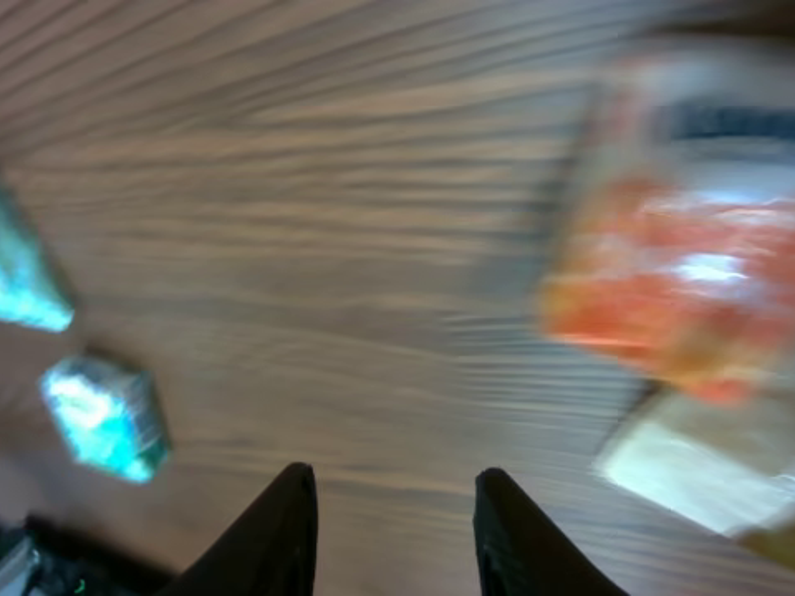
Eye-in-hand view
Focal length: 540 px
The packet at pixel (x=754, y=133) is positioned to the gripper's right.
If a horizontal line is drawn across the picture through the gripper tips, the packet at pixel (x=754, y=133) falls above it.
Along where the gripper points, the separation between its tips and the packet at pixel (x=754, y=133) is 0.05 meters.
